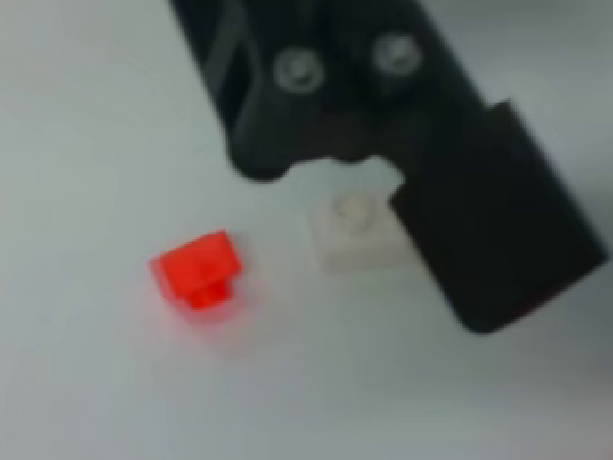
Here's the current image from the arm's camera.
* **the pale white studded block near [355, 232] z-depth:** 24 centimetres.
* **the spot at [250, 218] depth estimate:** 25 centimetres.
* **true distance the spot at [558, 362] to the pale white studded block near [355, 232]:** 5 centimetres.
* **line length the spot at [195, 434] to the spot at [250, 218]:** 5 centimetres.
